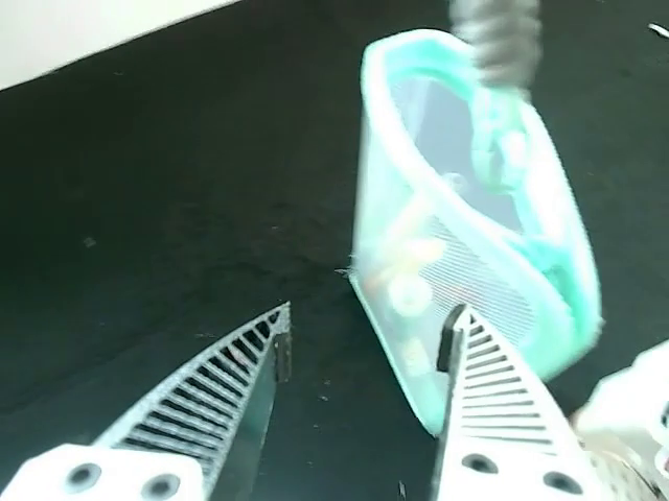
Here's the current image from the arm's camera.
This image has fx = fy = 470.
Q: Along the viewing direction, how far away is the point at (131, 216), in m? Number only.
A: 0.351
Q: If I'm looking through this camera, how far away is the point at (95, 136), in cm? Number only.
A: 37.4
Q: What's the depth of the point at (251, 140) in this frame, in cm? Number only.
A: 37.9
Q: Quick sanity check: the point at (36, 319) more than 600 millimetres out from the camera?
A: no
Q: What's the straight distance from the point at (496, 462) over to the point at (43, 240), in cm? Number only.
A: 35.3
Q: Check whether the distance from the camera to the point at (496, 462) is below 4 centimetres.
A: no
